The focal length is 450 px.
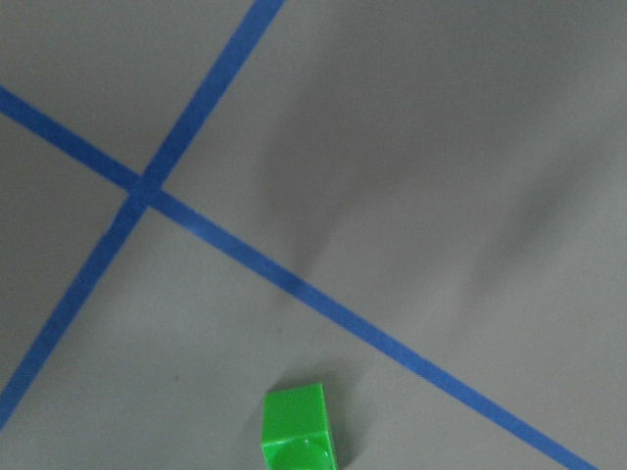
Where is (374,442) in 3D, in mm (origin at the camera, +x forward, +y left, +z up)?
(255, -34, -117)

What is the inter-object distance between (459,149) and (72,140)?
0.174 meters

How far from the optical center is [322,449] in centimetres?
20.8

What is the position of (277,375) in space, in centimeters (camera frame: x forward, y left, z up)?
(23.9, 1.9, -7.5)

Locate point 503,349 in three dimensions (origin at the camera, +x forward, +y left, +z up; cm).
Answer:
(24.3, -10.1, -6.2)

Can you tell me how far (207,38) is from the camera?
0.620 feet

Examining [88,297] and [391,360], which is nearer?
[88,297]

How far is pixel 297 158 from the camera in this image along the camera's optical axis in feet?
0.675

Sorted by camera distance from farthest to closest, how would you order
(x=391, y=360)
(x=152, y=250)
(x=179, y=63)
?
(x=391, y=360), (x=152, y=250), (x=179, y=63)

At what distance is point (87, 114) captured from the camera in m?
0.195

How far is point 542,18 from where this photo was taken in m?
0.195

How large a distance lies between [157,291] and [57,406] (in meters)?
0.087

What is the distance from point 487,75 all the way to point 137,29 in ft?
0.494

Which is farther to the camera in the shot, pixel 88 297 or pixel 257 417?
pixel 257 417

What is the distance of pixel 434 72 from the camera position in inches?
7.82

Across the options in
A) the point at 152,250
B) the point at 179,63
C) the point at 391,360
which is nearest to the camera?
the point at 179,63

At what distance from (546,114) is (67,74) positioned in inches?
8.30

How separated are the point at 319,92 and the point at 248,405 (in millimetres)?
165

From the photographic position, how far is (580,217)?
223 millimetres

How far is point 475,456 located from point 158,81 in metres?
0.260

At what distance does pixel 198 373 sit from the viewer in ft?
0.773

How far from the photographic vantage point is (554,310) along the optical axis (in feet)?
0.780

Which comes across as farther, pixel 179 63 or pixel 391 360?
pixel 391 360
